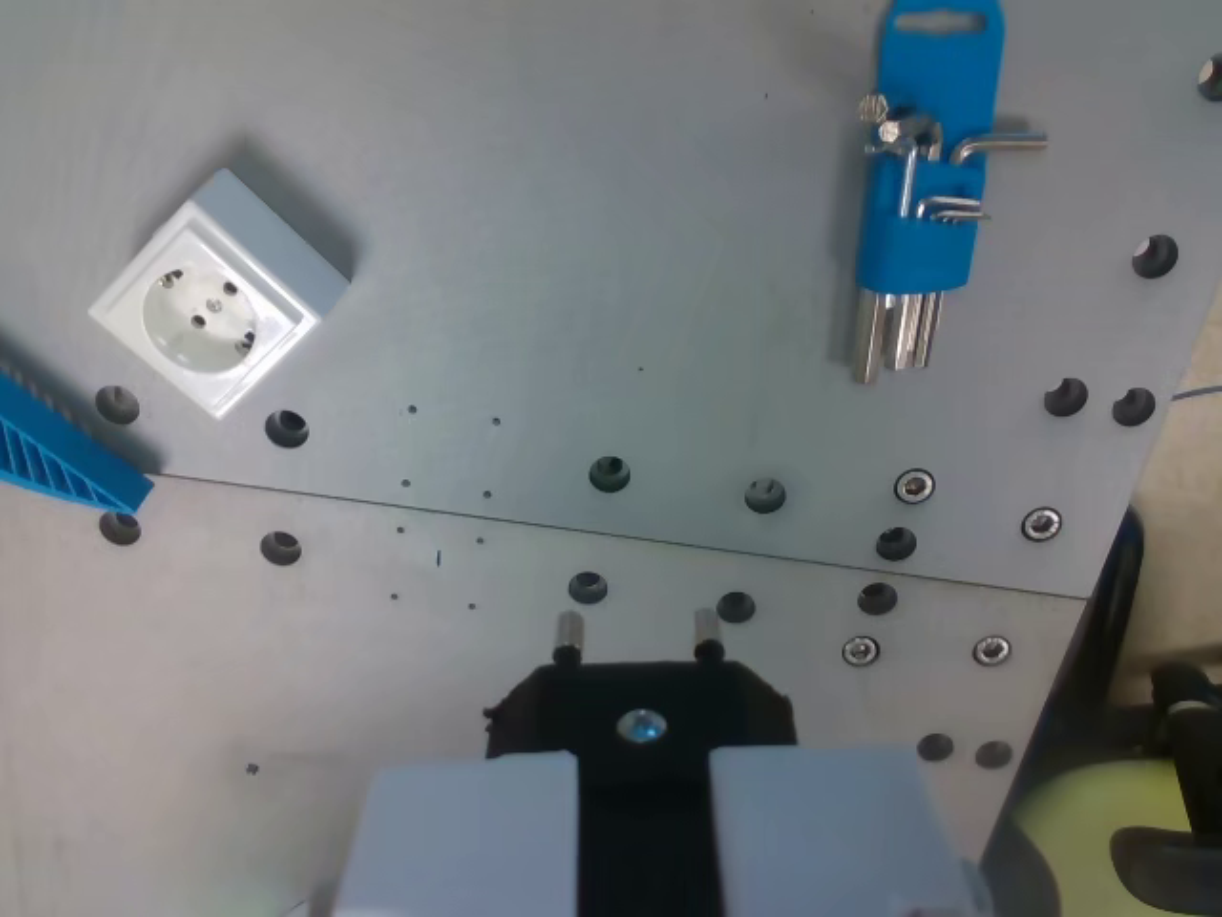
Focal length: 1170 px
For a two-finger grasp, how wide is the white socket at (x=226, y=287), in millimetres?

I'd put it at 73 mm.

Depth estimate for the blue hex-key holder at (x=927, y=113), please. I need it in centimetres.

I'd estimate 43.0 cm.

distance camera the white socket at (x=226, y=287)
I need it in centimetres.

43.6 cm or so.

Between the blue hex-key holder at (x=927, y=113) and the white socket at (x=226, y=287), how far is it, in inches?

Just about 10.4 in.

